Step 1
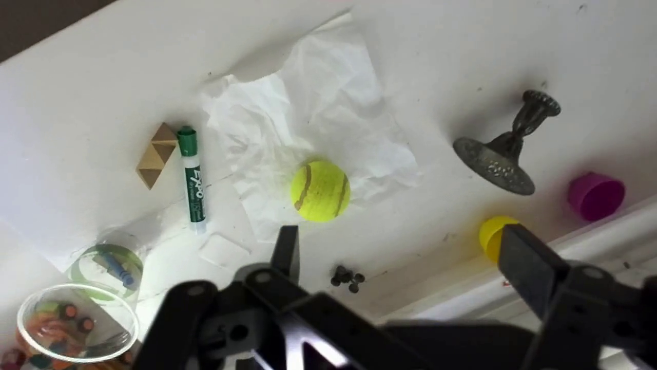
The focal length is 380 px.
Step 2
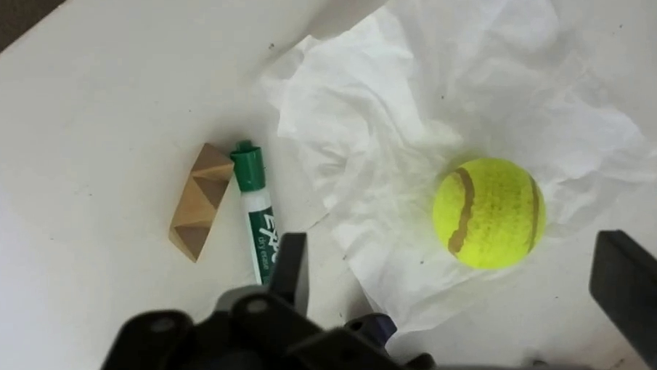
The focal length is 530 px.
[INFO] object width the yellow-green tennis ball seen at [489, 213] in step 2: 6.0 centimeters
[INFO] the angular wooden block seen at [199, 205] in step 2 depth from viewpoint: 29.5 centimeters
